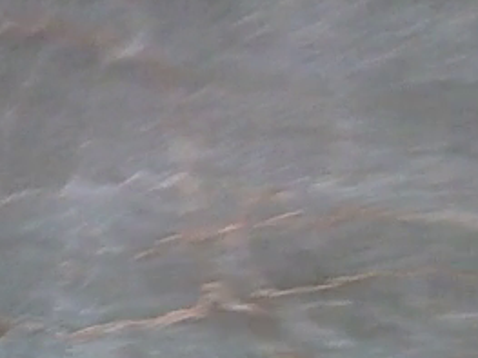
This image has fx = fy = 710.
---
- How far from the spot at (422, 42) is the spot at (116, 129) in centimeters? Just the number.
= 7.6
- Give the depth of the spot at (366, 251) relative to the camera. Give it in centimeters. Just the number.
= 17.2
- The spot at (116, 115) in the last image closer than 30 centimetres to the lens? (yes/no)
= yes
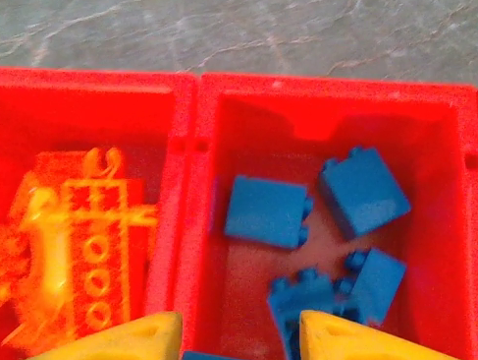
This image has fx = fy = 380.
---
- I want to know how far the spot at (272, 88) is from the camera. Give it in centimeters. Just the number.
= 16.7
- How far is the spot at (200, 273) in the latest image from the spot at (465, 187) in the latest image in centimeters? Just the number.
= 11.1
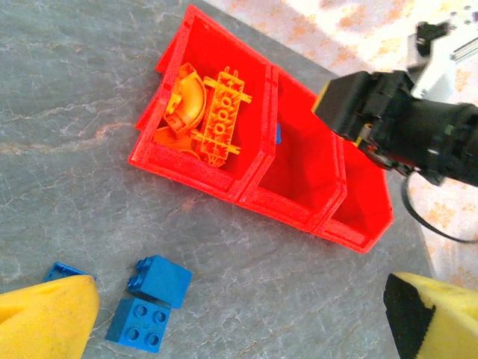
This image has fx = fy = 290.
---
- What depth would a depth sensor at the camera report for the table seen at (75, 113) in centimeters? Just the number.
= 28.1
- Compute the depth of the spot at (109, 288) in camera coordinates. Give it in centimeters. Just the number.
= 24.7
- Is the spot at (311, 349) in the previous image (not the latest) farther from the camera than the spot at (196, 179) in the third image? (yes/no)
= no
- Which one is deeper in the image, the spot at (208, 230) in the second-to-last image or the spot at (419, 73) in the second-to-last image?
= spot at (419, 73) in the second-to-last image
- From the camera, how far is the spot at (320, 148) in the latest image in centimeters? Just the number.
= 42.2
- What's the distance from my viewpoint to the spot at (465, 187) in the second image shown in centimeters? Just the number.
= 15.1
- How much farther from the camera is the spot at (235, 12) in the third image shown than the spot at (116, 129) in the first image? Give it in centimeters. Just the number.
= 33.5
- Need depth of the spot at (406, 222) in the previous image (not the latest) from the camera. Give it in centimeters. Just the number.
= 20.8
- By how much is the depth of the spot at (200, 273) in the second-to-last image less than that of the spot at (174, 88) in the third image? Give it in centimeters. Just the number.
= 15.9
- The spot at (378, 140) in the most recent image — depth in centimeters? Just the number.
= 24.8
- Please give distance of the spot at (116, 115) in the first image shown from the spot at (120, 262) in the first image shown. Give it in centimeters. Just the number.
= 3.8
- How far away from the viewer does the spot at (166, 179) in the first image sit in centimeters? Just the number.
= 17.9
